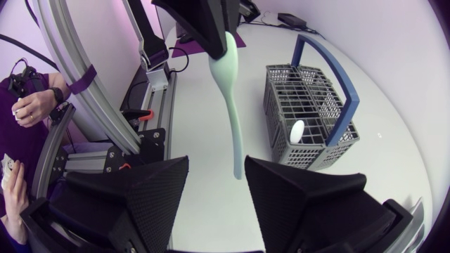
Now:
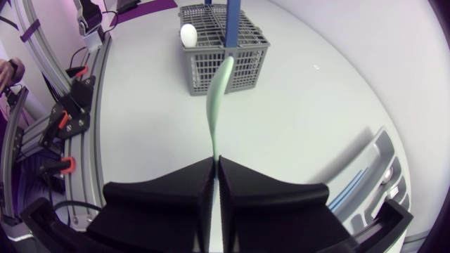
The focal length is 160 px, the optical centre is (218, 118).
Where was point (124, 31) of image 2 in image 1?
[190, 68]
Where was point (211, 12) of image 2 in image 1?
[302, 81]
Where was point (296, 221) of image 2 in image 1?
on the gripper
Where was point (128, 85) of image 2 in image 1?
[203, 146]
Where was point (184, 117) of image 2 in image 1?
hidden
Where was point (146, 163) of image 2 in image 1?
[224, 237]
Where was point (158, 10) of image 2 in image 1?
hidden
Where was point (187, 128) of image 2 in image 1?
hidden
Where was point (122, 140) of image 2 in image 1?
[198, 210]
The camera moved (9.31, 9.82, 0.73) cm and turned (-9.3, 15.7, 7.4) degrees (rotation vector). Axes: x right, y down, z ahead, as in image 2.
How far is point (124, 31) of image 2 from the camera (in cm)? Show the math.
In image 1: (190, 68)
Lens distortion: too large to triangulate
Estimated depth ~ 49.9 cm
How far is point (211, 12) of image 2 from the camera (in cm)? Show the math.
In image 1: (302, 81)
Lens distortion: too large to triangulate
Estimated depth ~ 30.7 cm
